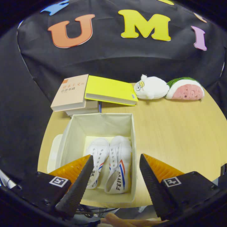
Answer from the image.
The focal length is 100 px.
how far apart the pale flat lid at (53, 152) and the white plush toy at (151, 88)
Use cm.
59.7 centimetres.
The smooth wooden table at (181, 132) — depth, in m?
0.389 metres.
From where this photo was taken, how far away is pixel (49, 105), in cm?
84.1 centimetres.
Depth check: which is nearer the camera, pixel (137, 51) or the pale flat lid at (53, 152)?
The pale flat lid at (53, 152).
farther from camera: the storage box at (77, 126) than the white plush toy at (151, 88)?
No.
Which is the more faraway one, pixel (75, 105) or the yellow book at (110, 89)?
The yellow book at (110, 89).
